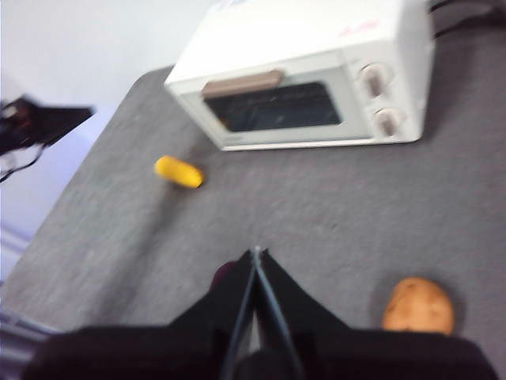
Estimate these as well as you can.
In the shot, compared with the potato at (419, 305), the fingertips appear higher.
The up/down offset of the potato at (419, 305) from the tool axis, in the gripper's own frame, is 16.9 cm down.
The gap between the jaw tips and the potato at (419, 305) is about 29.6 cm.
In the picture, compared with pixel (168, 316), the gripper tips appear higher.
